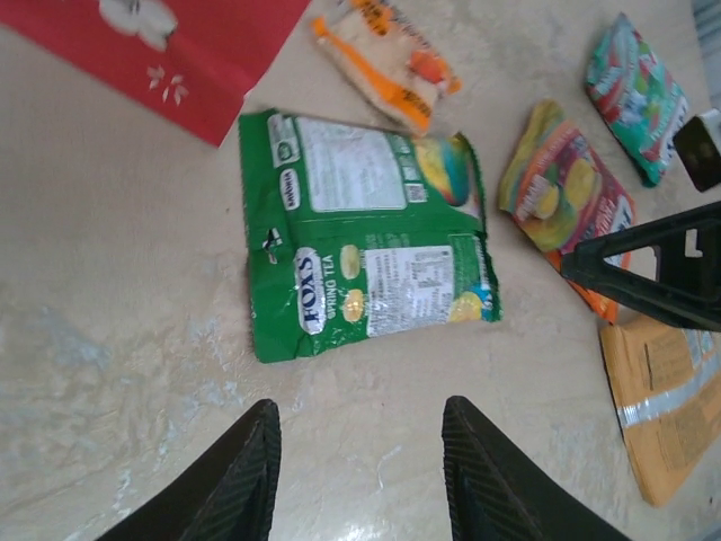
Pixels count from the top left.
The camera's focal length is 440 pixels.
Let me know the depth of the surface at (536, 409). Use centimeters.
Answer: 33.0 centimeters.
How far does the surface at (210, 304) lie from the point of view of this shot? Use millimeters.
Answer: 217 millimeters.
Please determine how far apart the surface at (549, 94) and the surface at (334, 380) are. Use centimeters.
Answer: 34.1 centimeters.
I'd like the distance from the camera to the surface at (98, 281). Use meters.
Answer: 0.193 meters.
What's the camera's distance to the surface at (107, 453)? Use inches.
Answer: 7.3 inches.
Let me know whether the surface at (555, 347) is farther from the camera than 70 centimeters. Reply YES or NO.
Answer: NO.
